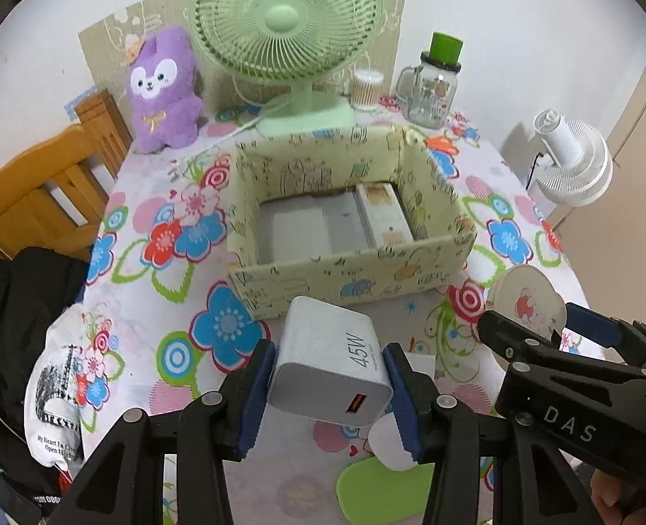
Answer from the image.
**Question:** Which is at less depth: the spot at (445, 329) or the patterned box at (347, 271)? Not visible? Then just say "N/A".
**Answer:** The patterned box at (347, 271).

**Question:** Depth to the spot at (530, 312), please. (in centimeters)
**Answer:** 14 cm.

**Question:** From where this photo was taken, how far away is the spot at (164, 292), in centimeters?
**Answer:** 27 cm.

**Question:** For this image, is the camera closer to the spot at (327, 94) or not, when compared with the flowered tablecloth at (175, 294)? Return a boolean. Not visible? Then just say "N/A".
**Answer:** False.

